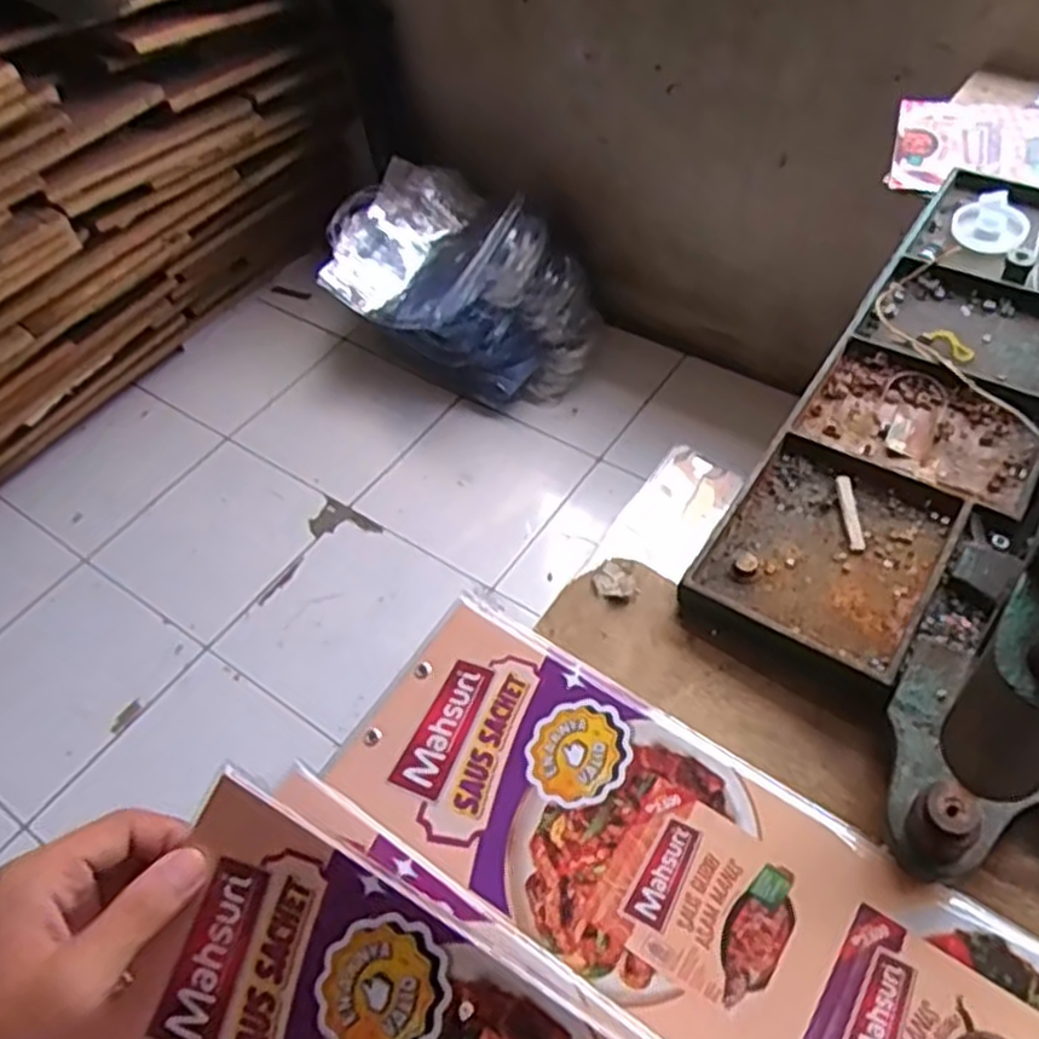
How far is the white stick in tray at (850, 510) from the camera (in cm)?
53.6
